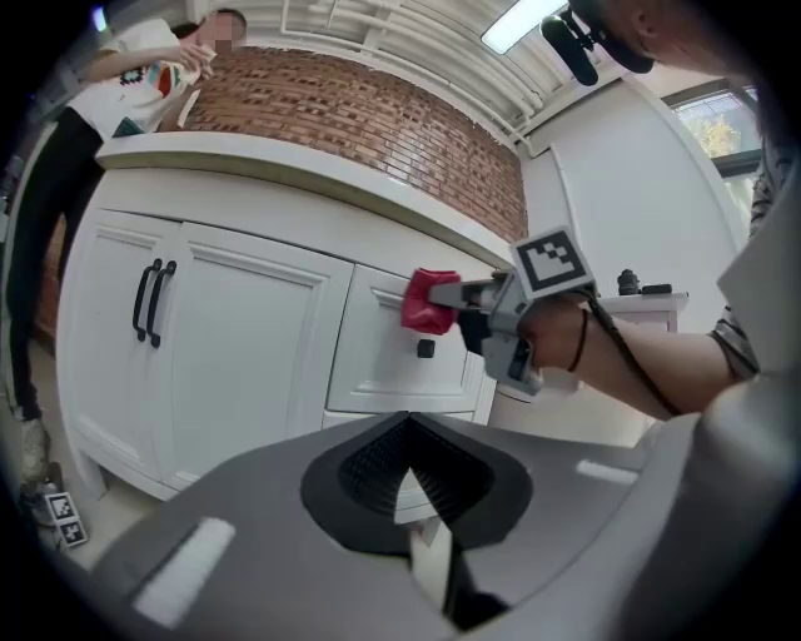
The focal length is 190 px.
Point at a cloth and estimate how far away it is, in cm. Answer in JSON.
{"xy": [424, 306], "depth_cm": 26.0}
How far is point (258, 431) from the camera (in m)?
0.211
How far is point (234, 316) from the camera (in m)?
0.208
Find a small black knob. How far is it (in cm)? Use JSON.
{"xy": [426, 351], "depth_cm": 30.5}
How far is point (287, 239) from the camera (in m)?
0.236
